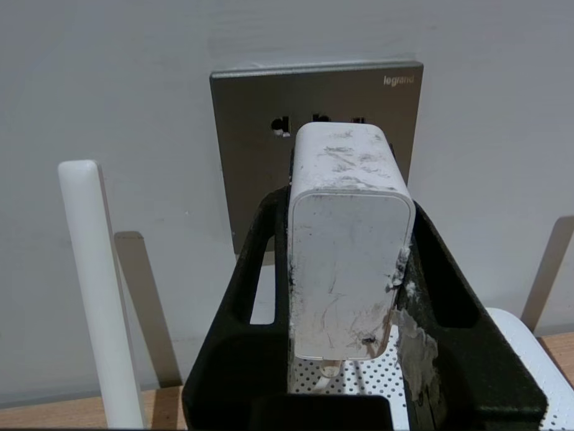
Query: distance camera the dark grey wall socket located at (253, 115)
Result: That's 17.3 centimeters.
Query: distance camera point (178, 118)
Result: That's 17.9 centimeters.
Query: distance camera point (189, 20)
Result: That's 16.1 centimeters.
Query: distance camera point (151, 155)
Result: That's 18.6 centimeters.
Query: distance camera point (327, 113)
Result: That's 17.6 centimeters.
Query: distance camera point (131, 172)
Result: That's 19.0 centimeters.
